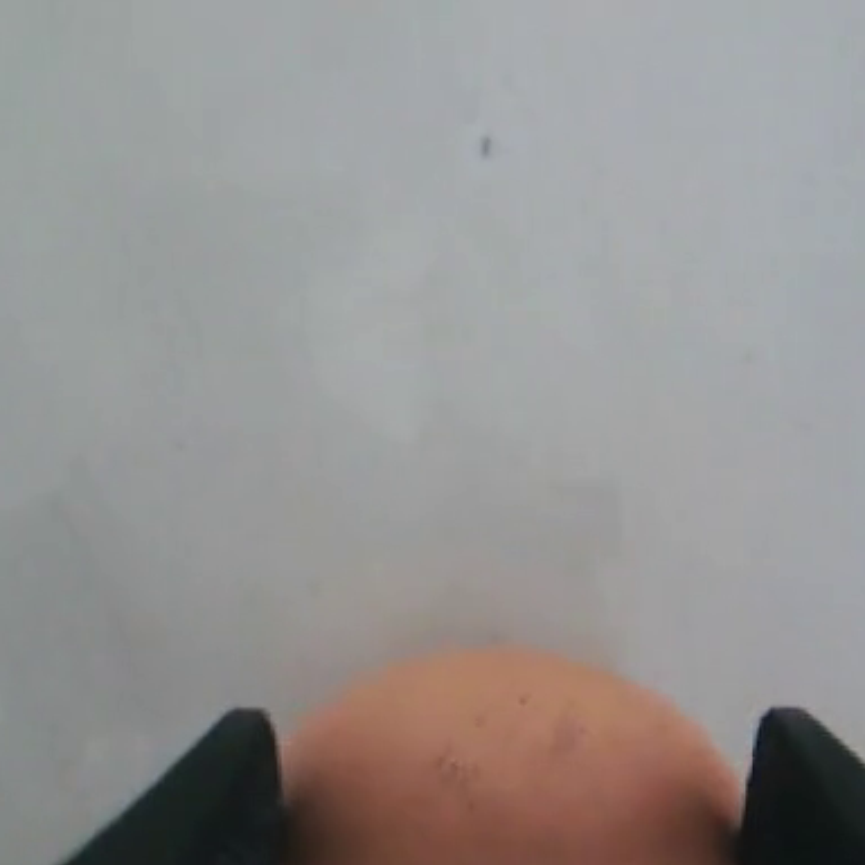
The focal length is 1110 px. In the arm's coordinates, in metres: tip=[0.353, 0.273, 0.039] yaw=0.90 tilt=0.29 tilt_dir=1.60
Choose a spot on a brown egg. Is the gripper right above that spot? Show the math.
Brown egg: pixel (510, 841)
Where the gripper would land: (518, 789)
Error right in the picture ~ -0.003 m
Error up in the picture ~ -0.001 m
Picture right, in the arm's axes = (cos(yaw), sin(yaw)) = (cos(0.90), sin(0.90)) = (0.622, 0.783)
Picture up, in the arm's axes = (-sin(yaw), cos(yaw)) = (-0.783, 0.622)
Move = error right * picture right + error up * picture up = -0.003 * (0.622, 0.783) + (-0.001) * (-0.783, 0.622) = (-0.001, -0.003) m
Target = tip + move = (0.353, 0.273) + (-0.001, -0.003) = (0.352, 0.270) m
Length of the move = sqrt((-0.001)**2 + (-0.003)**2) = 0.003 m
Lined up (within 0.02 m)? 0.003 < 0.02, so yes
